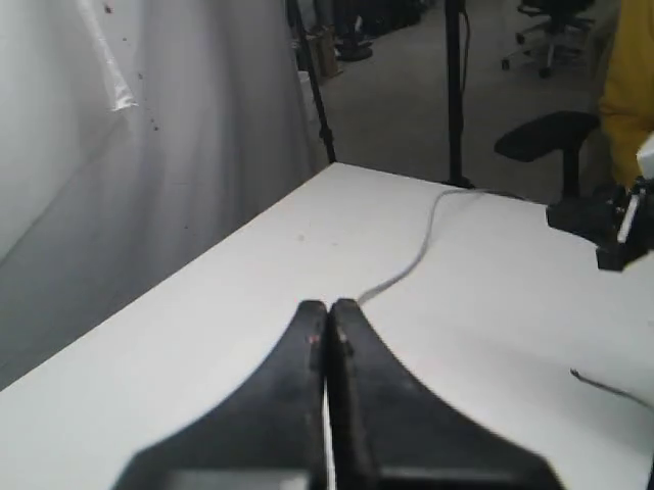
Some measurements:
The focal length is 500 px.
Question: Judging by depth only, is the surface at (389, 78) nearer to the viewer than the surface at (313, 337)?
A. No
B. Yes
Answer: A

Question: Is the camera more than 1 metre away from the surface at (389, 277)?
A. Yes
B. No
Answer: B

Question: Please report the distance between the lens and the surface at (159, 399).
A. 1.05 metres
B. 0.64 metres
Answer: B

Question: Which has the lower depth value, the surface at (218, 164) or the surface at (217, 343)?
A. the surface at (217, 343)
B. the surface at (218, 164)
Answer: A

